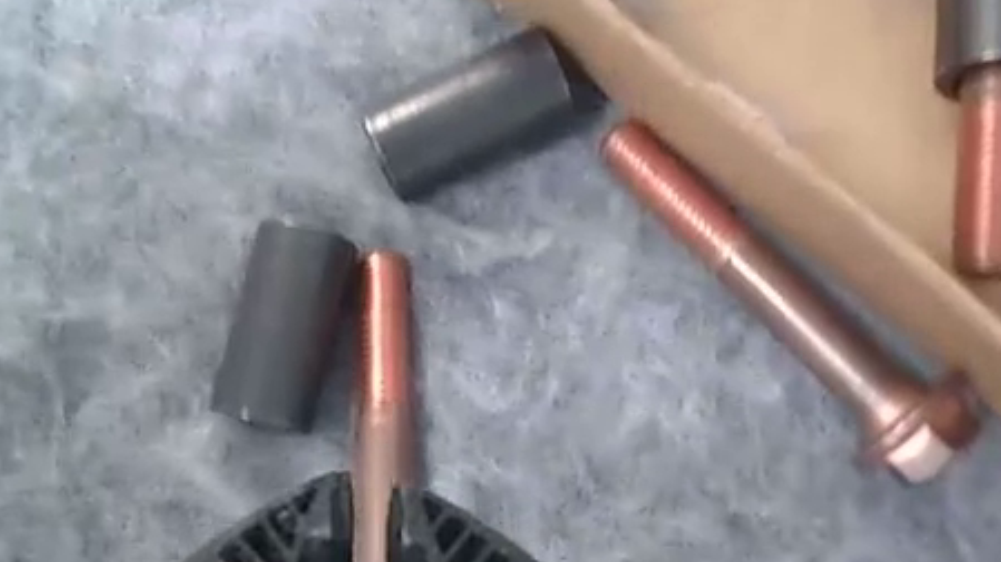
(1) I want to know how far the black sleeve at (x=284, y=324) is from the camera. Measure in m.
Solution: The black sleeve at (x=284, y=324) sits about 0.178 m away.
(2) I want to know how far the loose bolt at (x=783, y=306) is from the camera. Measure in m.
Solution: The loose bolt at (x=783, y=306) sits about 0.166 m away.
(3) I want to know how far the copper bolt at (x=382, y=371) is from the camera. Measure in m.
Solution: The copper bolt at (x=382, y=371) sits about 0.178 m away.
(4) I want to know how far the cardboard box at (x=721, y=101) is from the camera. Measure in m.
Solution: The cardboard box at (x=721, y=101) sits about 0.150 m away.
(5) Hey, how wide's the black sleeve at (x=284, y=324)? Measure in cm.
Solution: Maybe 2.1 cm.
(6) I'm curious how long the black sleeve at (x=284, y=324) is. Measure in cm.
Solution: Roughly 3.7 cm.
